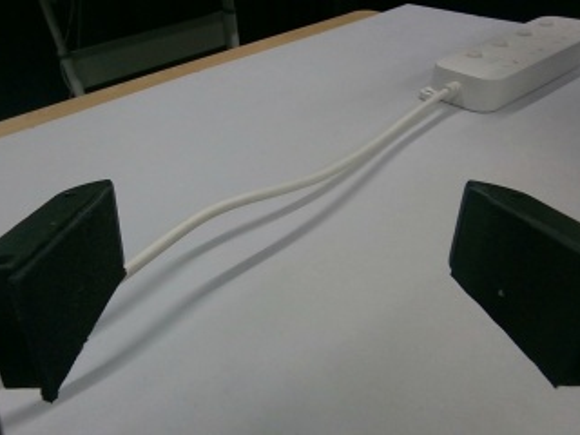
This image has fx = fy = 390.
**Judging by depth only, is the surface at x=71, y=287 nearer to the viewer than the surface at x=334, y=214? Yes or no?**
yes

**Calculate the distance from the surface at x=334, y=214 to the surface at x=129, y=323. Use mm.**
145mm

**What's the z-distance of the surface at x=129, y=323 from the camera in mm?**
206mm

**What's the camera depth reading for the surface at x=176, y=247 in mm?**
250mm

**What's the depth to the surface at x=426, y=80 in mm?**
436mm

